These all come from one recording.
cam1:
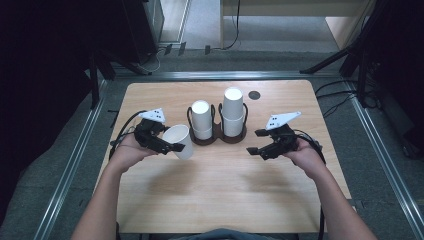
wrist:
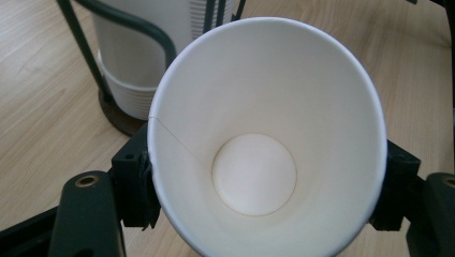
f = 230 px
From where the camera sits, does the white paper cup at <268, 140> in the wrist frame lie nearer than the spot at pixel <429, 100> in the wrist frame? yep
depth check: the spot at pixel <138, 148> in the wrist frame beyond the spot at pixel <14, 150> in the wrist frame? nope
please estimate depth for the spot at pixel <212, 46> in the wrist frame about 3.3 inches
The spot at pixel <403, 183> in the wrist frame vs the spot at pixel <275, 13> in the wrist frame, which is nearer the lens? the spot at pixel <403, 183> in the wrist frame
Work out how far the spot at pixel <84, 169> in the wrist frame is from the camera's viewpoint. about 7.8 inches
